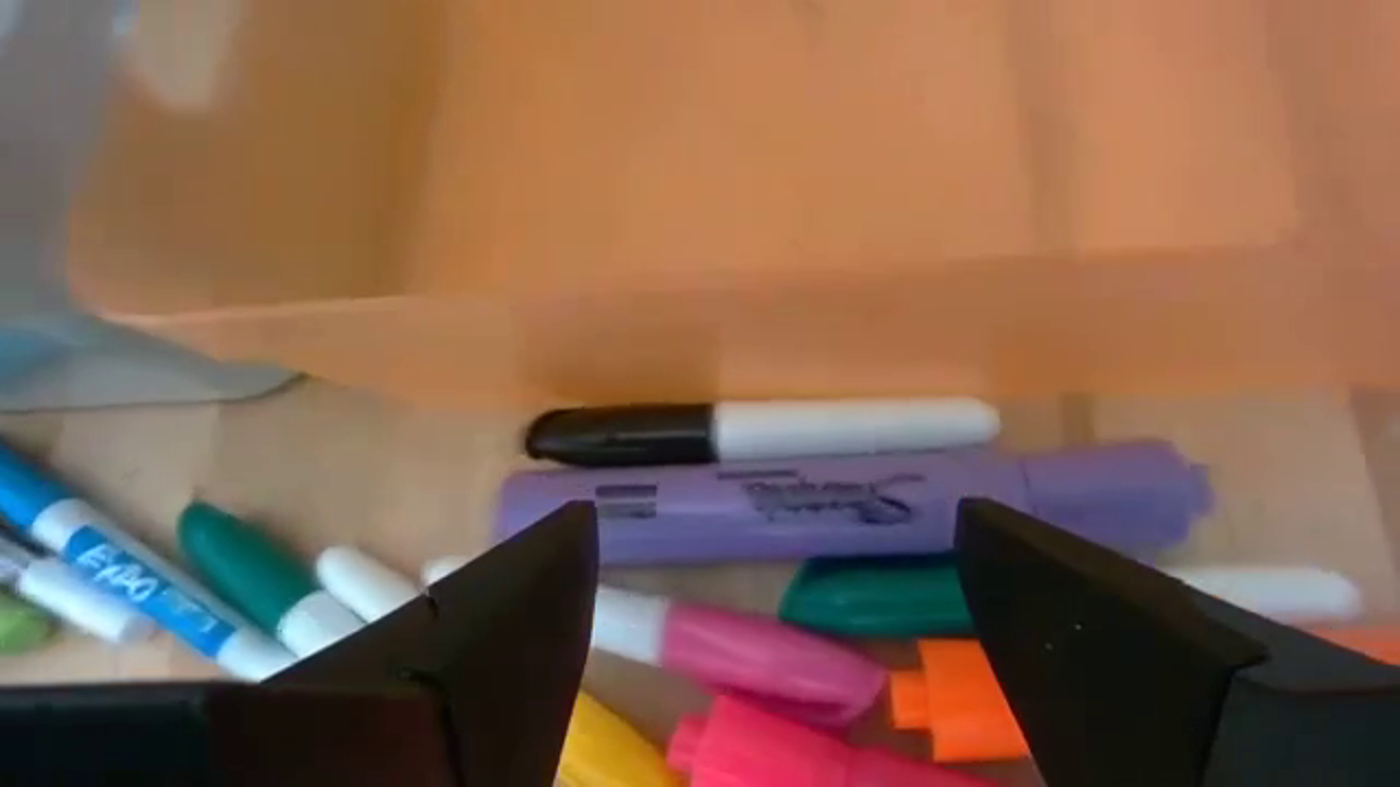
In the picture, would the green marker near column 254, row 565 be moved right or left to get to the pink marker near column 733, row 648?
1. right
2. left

1.

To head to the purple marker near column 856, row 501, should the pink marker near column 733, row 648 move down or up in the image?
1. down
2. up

2.

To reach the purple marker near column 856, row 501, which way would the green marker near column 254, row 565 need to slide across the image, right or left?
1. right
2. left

1.

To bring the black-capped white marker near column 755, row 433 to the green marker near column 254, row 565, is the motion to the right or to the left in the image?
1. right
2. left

2.

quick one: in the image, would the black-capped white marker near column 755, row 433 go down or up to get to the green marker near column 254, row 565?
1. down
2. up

1.

